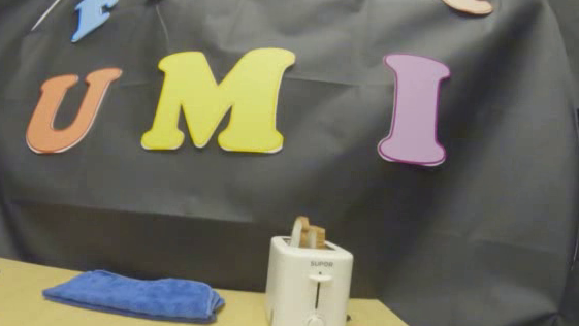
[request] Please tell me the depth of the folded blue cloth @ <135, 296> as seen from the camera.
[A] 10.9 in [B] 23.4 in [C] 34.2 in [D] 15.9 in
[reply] B
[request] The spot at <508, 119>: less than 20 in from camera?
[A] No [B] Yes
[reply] A
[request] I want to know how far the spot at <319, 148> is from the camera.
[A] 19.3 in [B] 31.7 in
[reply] B
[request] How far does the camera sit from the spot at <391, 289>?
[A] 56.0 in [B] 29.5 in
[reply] B
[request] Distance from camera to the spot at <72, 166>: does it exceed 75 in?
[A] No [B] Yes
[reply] A
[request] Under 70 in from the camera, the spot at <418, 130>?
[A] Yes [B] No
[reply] A
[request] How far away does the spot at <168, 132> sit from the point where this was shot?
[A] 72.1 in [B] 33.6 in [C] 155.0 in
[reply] B
